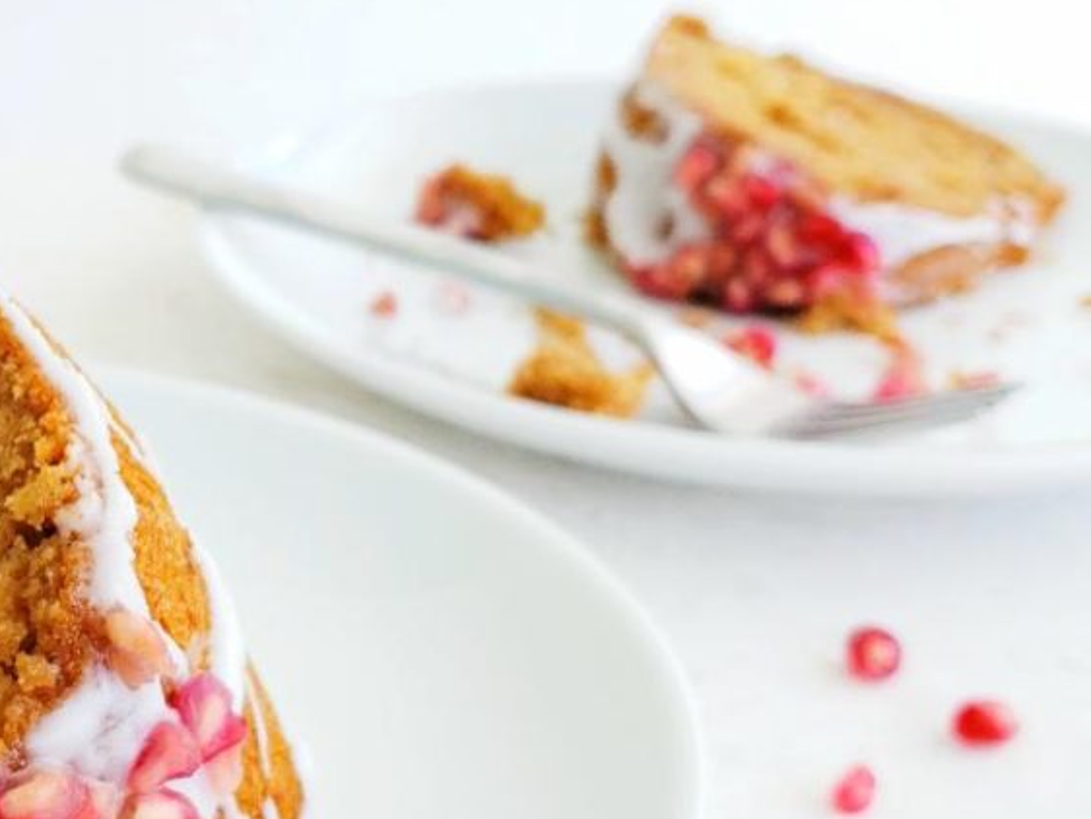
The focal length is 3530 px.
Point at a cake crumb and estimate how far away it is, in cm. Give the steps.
Location: (577, 373)
Edge pixels: (530, 354), (641, 400)
Size in the image = √((641 − 530)² + (400 − 354)²) = 120 px
Actual size ≈ 2.0 cm
Depth = focal length × actual size / size in the image = 3530 × 2.0 / 120 = 58.8 cm
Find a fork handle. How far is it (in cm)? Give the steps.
Location: (373, 233)
Edge pixels: (123, 154), (645, 321)
Size in the image = √((645 − 123)² + (321 − 154)²) = 548 px
Actual size ≈ 9.7 cm
Depth = focal length × actual size / size in the image = 3530 × 9.7 / 548 = 62.5 cm
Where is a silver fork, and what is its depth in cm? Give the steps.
Location: (635, 321)
Edge pixels: (127, 154), (971, 416)
Size in the image = √((971 − 127)² + (416 − 154)²) = 884 px
Actual size ≈ 14.9 cm
Depth = focal length × actual size / size in the image = 3530 × 14.9 / 884 = 59.5 cm
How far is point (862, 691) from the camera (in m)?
0.515
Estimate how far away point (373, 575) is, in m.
0.497
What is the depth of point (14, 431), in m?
0.425
